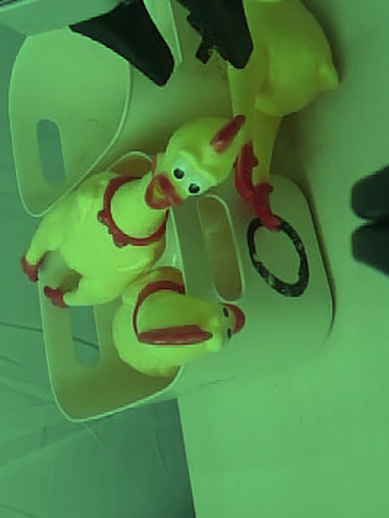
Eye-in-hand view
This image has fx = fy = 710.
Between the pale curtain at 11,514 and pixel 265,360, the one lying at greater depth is the pale curtain at 11,514.
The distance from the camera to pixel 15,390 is 32 inches.
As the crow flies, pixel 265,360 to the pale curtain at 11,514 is 16 inches.
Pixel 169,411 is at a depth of 37 inches.
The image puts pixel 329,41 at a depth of 22 inches.
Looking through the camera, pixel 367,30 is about 21 inches away.
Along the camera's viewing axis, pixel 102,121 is 31 inches out.
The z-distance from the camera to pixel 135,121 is 21 inches.
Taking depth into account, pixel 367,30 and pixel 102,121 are 14 inches apart.
